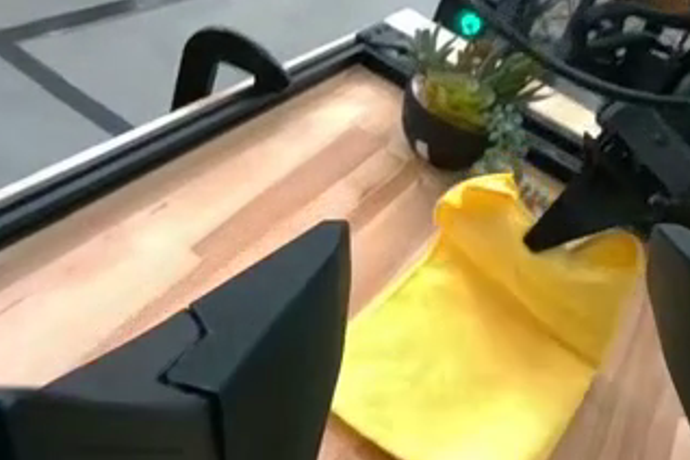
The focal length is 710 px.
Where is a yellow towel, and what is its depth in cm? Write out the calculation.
Pixel: (476, 348)
Edges: (393, 282), (582, 398)
Span in the image = √((582 − 393)² + (398 − 282)²) = 222 px
True span ≈ 15.1 cm
Depth = focal length × true span ÷ span in the image = 710 × 15.1 ÷ 222 = 48.3 cm
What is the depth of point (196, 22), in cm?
235.8
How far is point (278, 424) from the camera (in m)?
0.073
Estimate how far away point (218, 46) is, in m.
0.608
